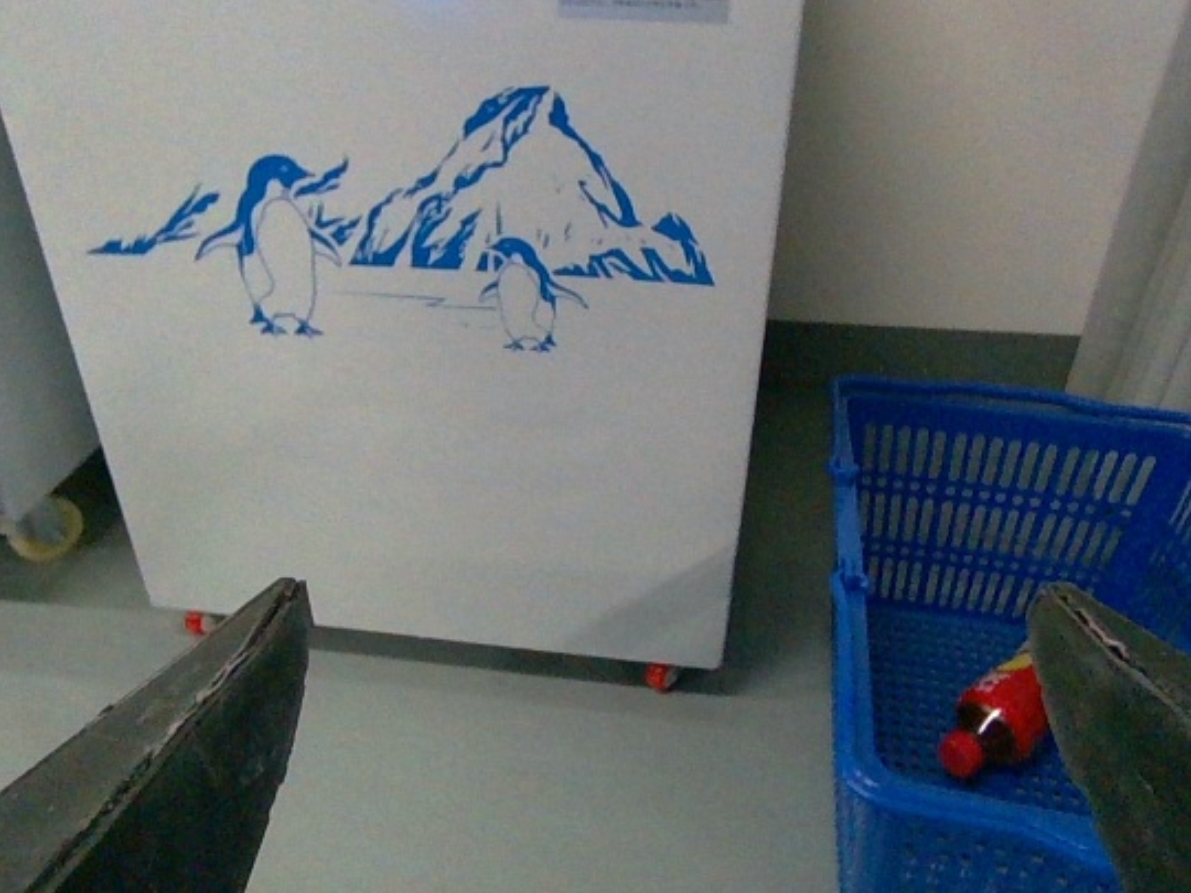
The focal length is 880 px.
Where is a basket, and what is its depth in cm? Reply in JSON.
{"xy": [980, 495], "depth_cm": 83.8}
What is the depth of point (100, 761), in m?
0.071
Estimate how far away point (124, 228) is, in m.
0.625
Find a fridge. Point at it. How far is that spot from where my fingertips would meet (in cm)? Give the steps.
Where the fingertips would meet: at (660, 613), depth ≈ 10.0 cm
Fridge: at (402, 164), depth ≈ 57.6 cm
Ahead = object depth - fingertip depth = 57.6 - 10.0 = 47.6 cm
Right of the fingertips ≈ -13.2 cm
Down from the fingertips ≈ -18.8 cm
Straight-line distance = √(ahead² + right² + down²) = √(47.6² + (-13.2)² + (-18.8)²) = 52.9 cm
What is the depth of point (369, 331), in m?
0.640
